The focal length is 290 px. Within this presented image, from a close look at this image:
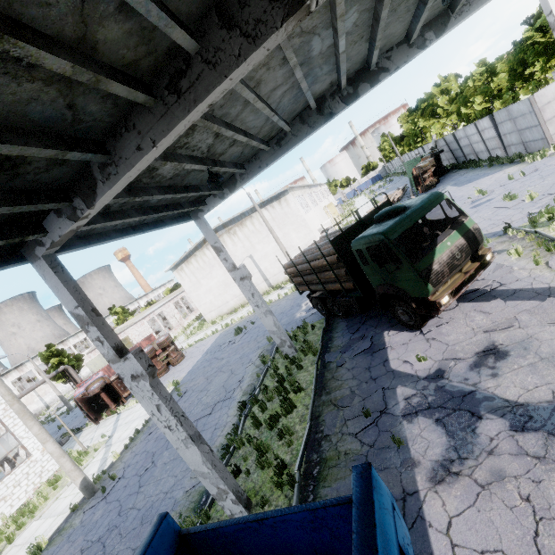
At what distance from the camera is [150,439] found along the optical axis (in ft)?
47.0

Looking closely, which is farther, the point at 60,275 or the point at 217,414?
the point at 217,414

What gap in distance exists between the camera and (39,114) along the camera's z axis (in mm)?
3618

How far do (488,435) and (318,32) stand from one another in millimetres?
8881

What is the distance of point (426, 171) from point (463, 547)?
109 ft

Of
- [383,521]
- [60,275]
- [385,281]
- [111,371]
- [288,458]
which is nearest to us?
[383,521]

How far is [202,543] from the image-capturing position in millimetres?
3389

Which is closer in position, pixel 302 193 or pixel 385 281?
pixel 385 281

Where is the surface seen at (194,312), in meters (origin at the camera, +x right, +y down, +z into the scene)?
(-13.98, 5.95, 48.08)

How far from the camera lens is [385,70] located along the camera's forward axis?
928 centimetres

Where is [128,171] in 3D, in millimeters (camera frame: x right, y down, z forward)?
(-2567, -1812, 4857)

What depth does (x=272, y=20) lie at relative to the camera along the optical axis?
3.72 meters

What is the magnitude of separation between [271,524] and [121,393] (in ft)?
83.6

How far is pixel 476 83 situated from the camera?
1008 inches

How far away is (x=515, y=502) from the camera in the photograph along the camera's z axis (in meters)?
4.42

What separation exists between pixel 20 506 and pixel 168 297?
34.1m

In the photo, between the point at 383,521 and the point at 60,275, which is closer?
the point at 383,521

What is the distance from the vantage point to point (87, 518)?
11021 millimetres

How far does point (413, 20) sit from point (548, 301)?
27.6 feet

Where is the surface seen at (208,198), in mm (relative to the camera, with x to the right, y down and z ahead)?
(-2935, -3337, 12020)

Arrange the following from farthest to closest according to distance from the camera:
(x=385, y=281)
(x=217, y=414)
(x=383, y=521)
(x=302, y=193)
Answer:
1. (x=302, y=193)
2. (x=217, y=414)
3. (x=385, y=281)
4. (x=383, y=521)

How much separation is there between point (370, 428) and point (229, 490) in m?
3.72

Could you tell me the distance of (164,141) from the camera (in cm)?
463
